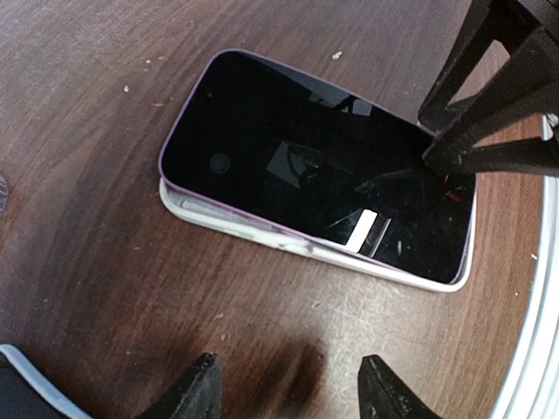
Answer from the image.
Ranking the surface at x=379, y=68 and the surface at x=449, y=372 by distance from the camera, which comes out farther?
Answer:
the surface at x=379, y=68
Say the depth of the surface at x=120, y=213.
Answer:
about 12.0 cm
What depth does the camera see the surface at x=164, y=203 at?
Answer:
about 12.0 cm
